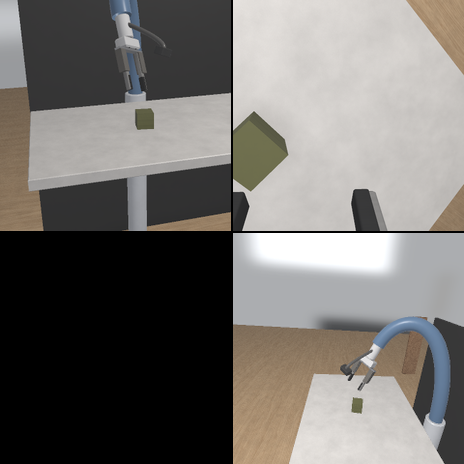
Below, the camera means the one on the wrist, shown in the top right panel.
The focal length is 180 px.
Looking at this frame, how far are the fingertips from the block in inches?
roughly 3.3in

